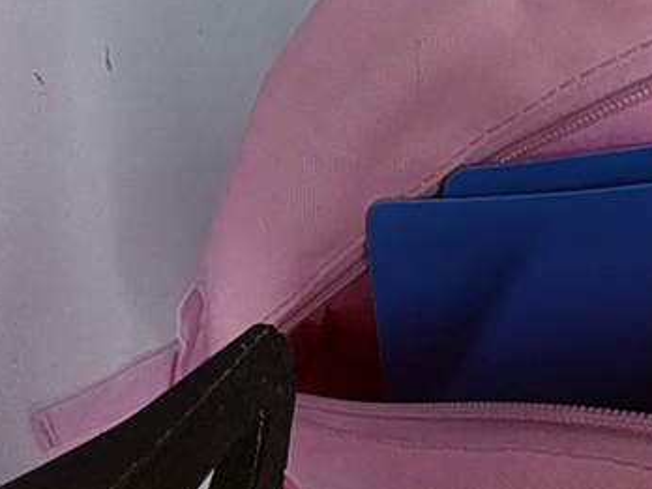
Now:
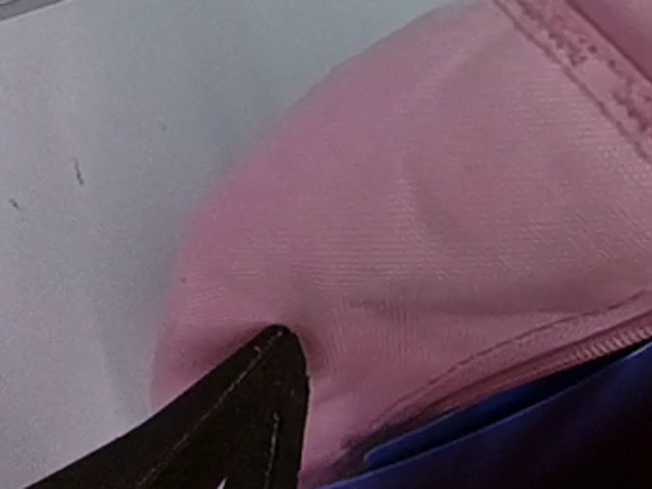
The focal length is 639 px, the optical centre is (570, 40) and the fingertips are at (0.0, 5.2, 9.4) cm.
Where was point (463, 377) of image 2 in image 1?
[557, 106]
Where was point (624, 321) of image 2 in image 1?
out of view
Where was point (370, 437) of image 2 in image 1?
[452, 170]
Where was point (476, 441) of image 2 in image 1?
[548, 204]
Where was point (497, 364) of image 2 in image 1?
[593, 91]
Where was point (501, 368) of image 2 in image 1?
[595, 97]
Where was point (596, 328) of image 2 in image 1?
out of view
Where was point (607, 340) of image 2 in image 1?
out of view
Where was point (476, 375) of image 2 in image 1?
[570, 105]
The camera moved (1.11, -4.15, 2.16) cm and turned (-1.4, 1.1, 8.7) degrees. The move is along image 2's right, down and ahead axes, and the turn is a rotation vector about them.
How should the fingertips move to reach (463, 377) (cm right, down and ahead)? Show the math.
Same point in image 1: (557, 106)
Lens distortion: too large to triangulate
Depth: about 8.1 cm
Right of the camera: about -1.5 cm
Down from the camera: about 4.8 cm
From the fingertips = (right, down, depth) - fingertips = (-1.5, 4.8, 8.1) - (0.0, 5.2, 9.4) = (-1.5, -0.4, -1.3) cm
Would the fingertips close on that exact spot? yes
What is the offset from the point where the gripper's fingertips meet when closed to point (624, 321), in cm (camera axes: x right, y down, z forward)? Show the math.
Same point in image 1: out of view, so can't triangulate
Depth: about 7.4 cm
Right of the camera: about 0.7 cm
Down from the camera: about 3.5 cm
From the fingertips = (right, down, depth) - fingertips = (0.7, 3.5, 7.4) - (0.0, 5.2, 9.4) = (0.7, -1.7, -2.0) cm
Would the fingertips close on that exact spot? no
